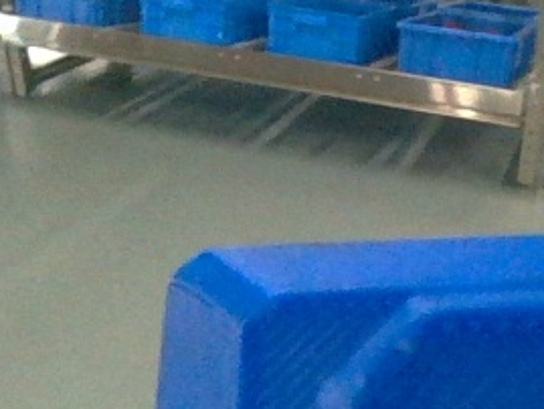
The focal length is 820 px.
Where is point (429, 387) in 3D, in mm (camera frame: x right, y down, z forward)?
(11, 13, 58)

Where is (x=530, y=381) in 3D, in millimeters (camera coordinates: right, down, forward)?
(19, 13, 59)

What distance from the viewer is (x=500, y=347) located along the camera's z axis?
5.9 cm

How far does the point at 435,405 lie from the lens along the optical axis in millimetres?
58

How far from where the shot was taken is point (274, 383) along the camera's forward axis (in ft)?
0.233

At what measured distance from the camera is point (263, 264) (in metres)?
0.080

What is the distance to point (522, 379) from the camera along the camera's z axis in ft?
0.194

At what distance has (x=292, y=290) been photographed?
74 millimetres

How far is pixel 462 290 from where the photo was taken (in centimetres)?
6.2

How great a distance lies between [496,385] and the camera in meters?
0.059

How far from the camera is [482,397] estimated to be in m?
0.059

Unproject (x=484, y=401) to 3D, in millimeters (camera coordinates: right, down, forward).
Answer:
(16, 15, 59)
